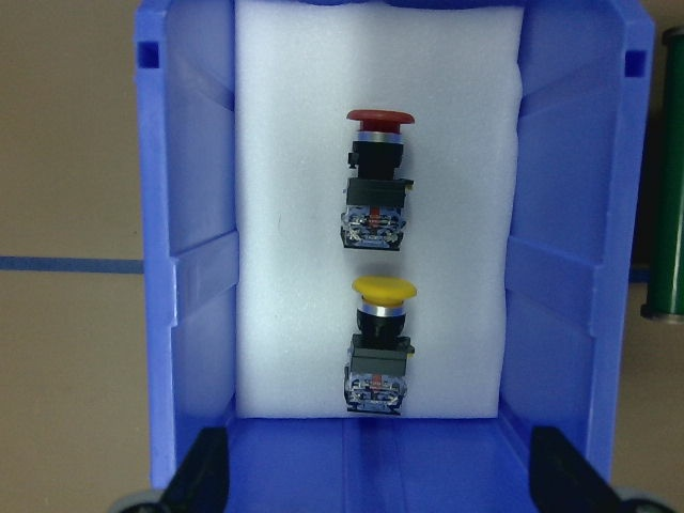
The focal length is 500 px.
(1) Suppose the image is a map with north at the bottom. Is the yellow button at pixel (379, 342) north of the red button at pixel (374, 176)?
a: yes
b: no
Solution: a
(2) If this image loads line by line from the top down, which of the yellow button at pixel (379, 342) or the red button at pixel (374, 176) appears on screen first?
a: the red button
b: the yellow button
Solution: a
